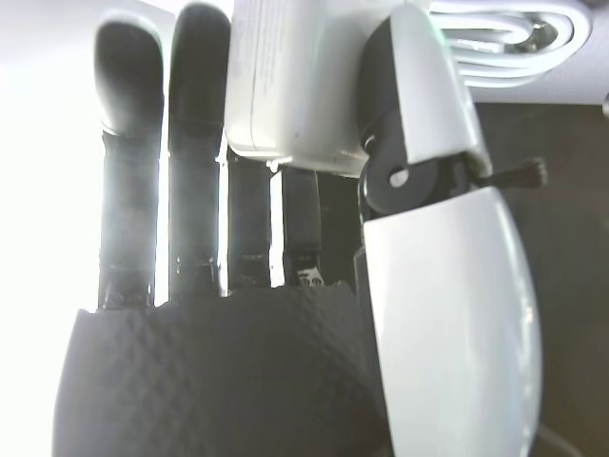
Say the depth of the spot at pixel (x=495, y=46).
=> 172 mm.
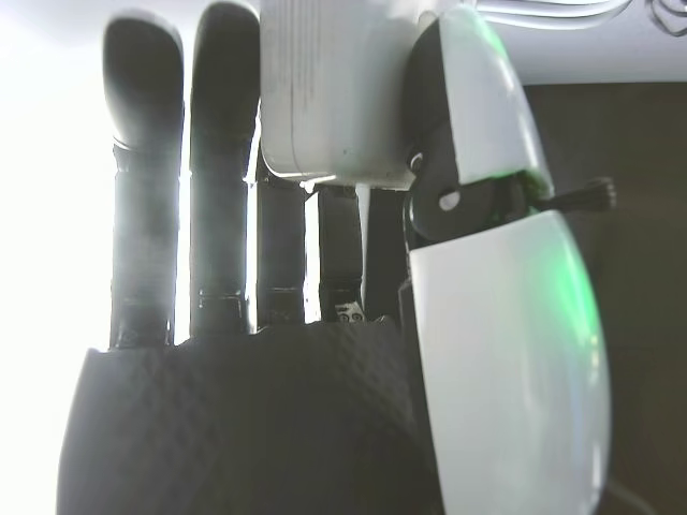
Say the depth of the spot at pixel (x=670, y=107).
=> 493 mm.
